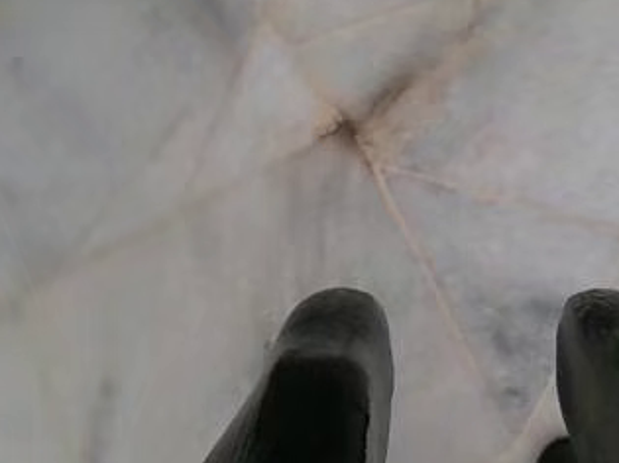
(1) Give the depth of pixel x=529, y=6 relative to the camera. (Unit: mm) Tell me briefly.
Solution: Close to 689 mm.
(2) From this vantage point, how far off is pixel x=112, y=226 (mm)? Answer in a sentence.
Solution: Its depth is about 781 mm.
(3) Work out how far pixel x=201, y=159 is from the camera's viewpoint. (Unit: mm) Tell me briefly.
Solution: 762 mm, roughly.
